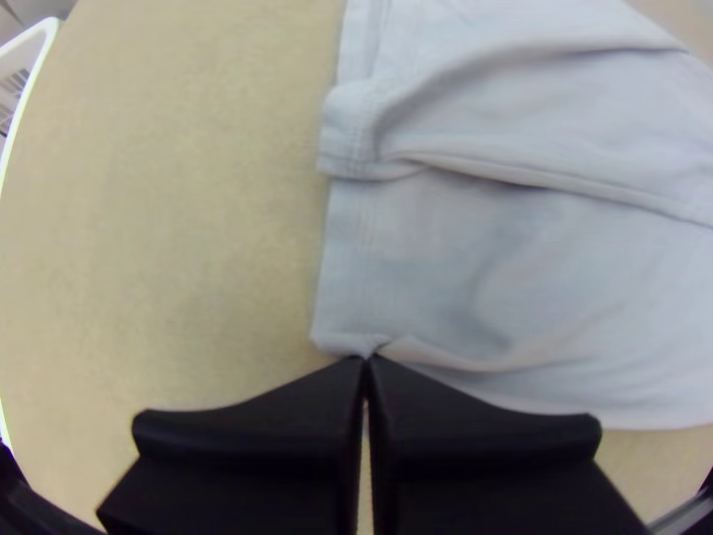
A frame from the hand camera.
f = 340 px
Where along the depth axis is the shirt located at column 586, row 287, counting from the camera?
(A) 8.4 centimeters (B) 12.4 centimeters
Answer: B
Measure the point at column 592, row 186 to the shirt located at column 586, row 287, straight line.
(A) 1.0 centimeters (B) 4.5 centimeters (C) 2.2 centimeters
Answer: B
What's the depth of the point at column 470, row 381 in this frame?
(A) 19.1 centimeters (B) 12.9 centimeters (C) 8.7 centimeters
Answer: B
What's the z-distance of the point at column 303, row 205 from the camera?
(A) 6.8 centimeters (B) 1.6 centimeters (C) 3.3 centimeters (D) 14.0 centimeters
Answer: D
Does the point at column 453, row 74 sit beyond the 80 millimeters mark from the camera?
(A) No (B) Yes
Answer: B
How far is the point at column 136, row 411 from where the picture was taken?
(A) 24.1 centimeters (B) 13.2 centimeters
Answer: B
